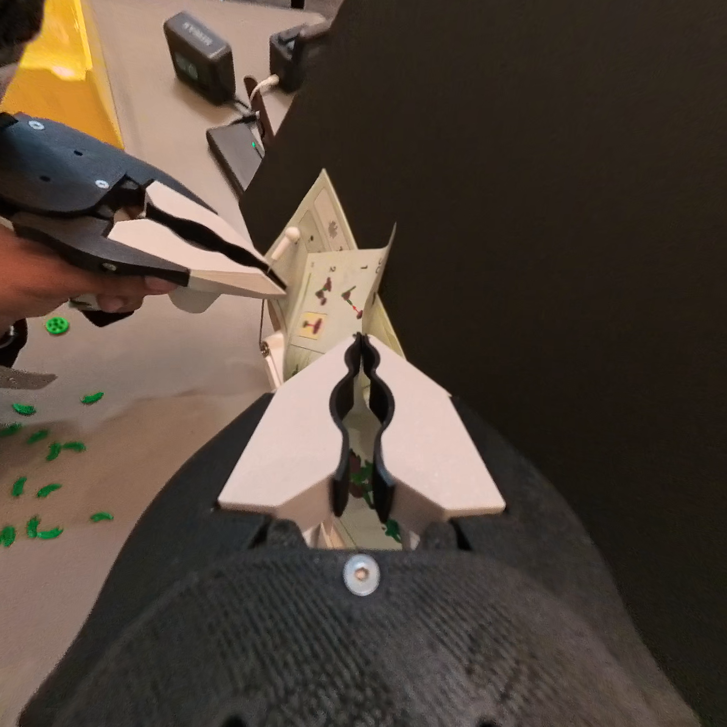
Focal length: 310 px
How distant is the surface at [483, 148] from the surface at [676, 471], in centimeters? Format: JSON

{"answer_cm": 12.9}

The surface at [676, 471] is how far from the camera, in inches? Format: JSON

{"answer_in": 3.8}

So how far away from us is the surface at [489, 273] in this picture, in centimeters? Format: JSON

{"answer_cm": 12.4}

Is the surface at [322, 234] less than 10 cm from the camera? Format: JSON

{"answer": false}

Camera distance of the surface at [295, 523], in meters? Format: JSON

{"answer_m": 0.061}

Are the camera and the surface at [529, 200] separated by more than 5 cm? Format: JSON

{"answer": true}

